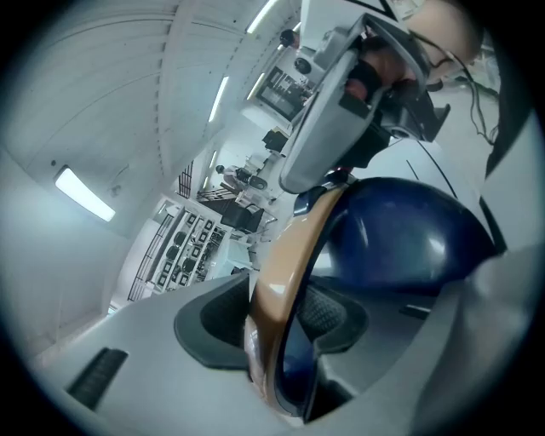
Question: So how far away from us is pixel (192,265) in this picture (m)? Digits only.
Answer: 2.39

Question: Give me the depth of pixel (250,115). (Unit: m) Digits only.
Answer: 4.23

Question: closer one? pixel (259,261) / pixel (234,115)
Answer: pixel (259,261)

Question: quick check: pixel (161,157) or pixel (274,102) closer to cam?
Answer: pixel (161,157)

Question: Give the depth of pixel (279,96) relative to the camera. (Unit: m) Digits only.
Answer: 4.78

